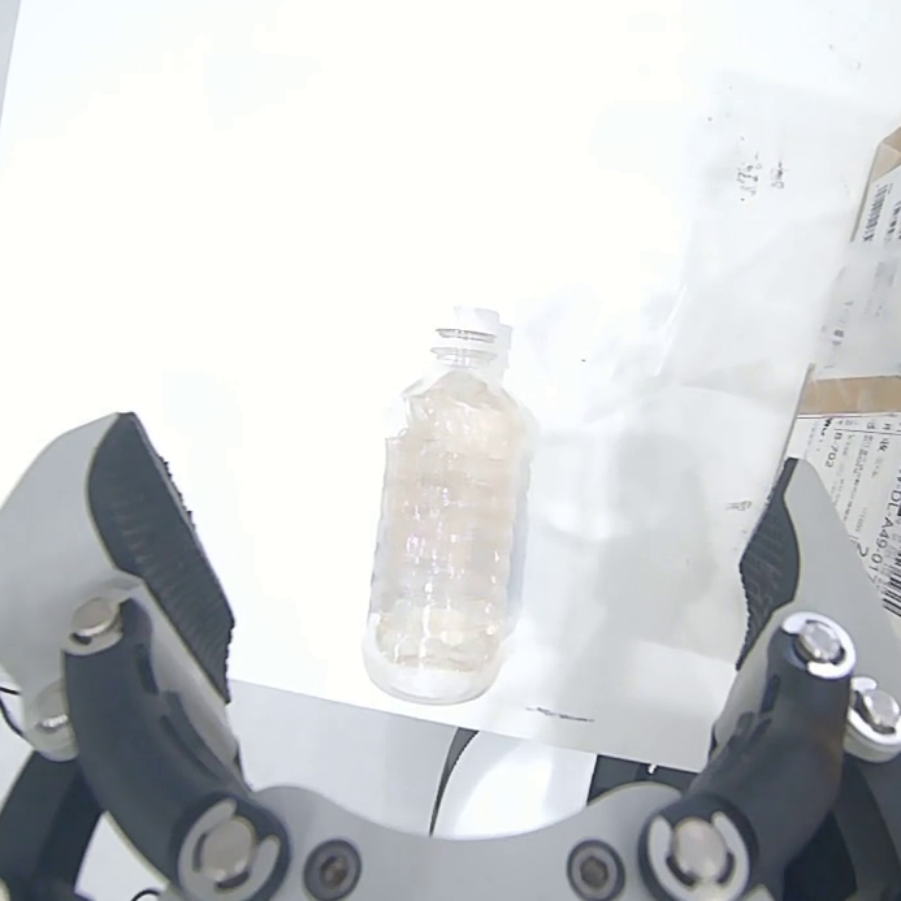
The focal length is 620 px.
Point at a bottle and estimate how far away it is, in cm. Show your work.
Pixel: (457, 454)
Opposite edges: (381, 496), (516, 513)
Apparent size = √((516 − 381)² + (513 − 496)²) = 136 px
Physical size ≈ 5.6 cm
Distance from the camera = focal length × physical size / apparent size = 620 × 5.6 / 136 = 25.5 cm
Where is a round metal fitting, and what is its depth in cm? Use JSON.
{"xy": [594, 863], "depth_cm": 5.9}
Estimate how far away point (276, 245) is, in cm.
32.7
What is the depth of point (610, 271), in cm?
31.7
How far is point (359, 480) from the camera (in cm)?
33.4
